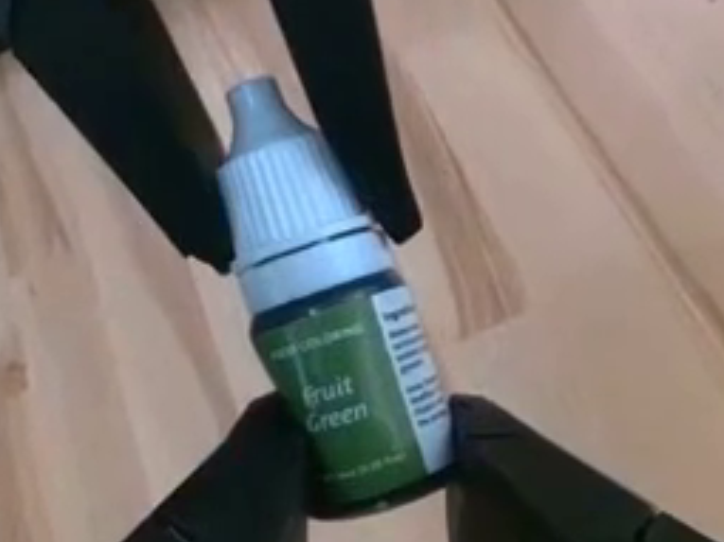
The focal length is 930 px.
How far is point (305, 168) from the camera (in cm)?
9.6
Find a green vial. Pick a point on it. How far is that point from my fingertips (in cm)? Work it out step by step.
Where the fingertips would meet: pixel (393, 445), depth ≈ 10.9 cm
Green vial: pixel (339, 333), depth ≈ 9.2 cm
Forward = object depth − fingertip depth = 9.2 − 10.9 = -1.7 cm
Right of the fingertips ≈ -0.7 cm
Down from the fingertips ≈ -1.4 cm
Total distance = √(forward² + right² + down²) = √((-1.7)² + (-0.7)² + (-1.4)²) = 2.3 cm
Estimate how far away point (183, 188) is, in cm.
9.9
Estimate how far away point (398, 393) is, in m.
0.093
